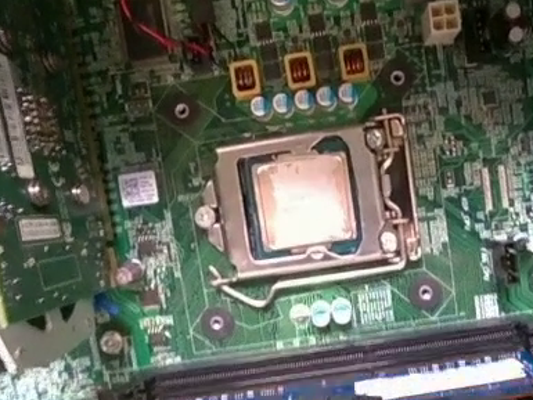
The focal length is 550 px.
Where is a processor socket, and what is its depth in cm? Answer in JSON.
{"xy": [299, 208], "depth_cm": 18.7}
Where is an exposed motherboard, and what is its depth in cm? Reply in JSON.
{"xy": [216, 180], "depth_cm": 18.7}
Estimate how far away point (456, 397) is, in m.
0.169
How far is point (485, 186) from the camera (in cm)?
19.0
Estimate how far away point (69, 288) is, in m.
0.156
